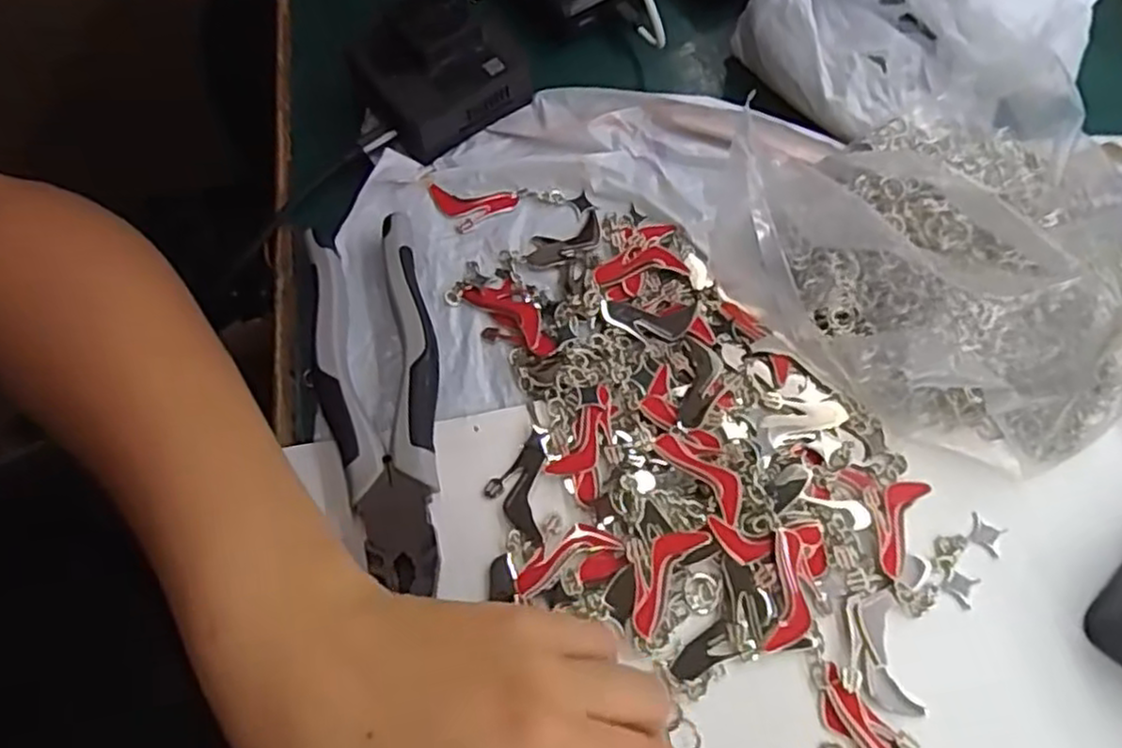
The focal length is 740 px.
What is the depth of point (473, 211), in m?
0.38
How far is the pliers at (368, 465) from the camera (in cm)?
32.9
